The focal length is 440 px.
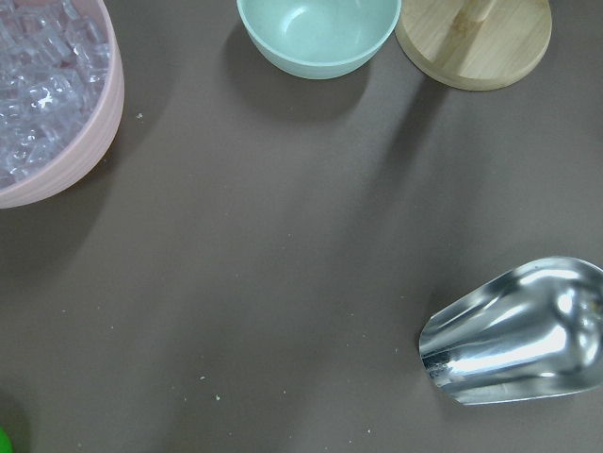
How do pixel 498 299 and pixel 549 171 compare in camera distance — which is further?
pixel 549 171

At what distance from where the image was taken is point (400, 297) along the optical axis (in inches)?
14.07

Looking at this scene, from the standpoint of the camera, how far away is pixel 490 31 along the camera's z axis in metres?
0.405

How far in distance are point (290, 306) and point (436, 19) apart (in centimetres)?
29.6

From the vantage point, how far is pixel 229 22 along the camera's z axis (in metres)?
0.411

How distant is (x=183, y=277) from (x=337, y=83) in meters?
0.220

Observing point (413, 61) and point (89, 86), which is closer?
point (89, 86)

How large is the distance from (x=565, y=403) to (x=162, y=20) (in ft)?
1.575

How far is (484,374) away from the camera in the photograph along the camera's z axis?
0.331 meters

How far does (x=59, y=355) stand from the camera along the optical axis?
34.1cm

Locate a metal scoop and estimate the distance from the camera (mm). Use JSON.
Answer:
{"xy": [513, 341], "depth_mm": 333}

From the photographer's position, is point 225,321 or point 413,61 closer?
point 225,321

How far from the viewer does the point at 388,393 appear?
340 millimetres

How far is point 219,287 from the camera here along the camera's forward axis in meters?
0.355

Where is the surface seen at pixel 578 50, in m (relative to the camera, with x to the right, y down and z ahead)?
(0.264, -0.167, 0.414)

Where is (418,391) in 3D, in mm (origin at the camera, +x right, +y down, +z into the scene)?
(91, 130, 341)

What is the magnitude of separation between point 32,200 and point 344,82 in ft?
0.894

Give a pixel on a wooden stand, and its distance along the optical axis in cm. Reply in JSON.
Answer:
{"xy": [476, 39], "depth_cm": 40.2}

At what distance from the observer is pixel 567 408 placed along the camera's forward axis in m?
0.341
